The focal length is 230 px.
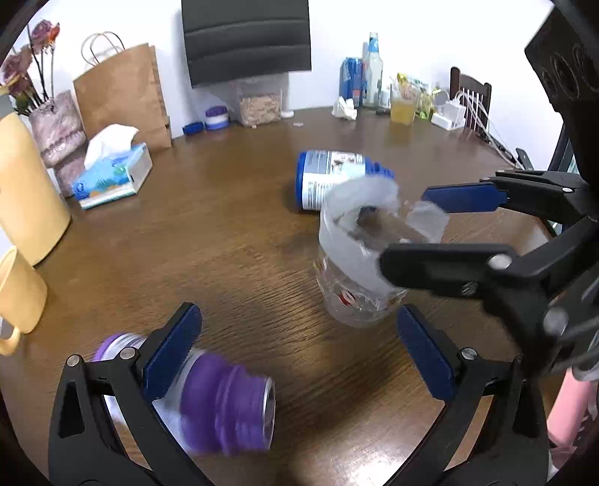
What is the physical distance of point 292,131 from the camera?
44.3 cm

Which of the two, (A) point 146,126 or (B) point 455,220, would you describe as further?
(A) point 146,126

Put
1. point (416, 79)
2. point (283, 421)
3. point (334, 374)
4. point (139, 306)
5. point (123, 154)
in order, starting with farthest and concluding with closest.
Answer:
1. point (416, 79)
2. point (123, 154)
3. point (139, 306)
4. point (334, 374)
5. point (283, 421)

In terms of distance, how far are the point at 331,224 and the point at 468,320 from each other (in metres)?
0.161

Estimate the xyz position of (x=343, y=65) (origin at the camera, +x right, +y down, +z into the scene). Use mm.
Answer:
(134, -516, 536)

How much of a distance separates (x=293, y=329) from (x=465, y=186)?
154 mm

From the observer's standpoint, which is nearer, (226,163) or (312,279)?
(312,279)

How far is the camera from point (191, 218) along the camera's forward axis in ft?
0.821

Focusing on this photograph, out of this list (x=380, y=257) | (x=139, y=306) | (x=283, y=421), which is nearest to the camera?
(x=380, y=257)

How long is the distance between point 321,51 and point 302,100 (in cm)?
16.5

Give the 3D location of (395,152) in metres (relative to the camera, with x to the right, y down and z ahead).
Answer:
(0.178, -0.158, 0.376)

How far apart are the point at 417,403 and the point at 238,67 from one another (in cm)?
54.2

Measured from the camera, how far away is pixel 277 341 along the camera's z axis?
0.153m

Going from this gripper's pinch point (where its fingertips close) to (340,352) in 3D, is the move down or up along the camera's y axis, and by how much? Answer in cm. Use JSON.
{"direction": "down", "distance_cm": 4.5}

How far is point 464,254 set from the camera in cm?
6.0

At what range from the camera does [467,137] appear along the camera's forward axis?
20.56 inches

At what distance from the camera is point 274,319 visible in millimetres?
166

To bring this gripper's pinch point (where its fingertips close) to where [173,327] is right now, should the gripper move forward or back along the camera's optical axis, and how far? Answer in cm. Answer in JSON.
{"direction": "back", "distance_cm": 5.0}

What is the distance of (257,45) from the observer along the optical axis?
0.324 metres

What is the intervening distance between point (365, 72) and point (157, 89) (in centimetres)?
57.3

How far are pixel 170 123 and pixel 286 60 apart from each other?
1.034 ft

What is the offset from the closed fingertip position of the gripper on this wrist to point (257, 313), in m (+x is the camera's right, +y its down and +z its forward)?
(-0.031, 0.023, 0.039)

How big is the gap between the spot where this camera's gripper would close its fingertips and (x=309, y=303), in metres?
0.048

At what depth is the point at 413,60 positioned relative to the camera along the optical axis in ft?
1.877

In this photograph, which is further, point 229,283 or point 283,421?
point 229,283

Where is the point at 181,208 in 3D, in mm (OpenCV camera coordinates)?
(-148, -39, 265)

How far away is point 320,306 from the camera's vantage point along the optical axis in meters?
0.173
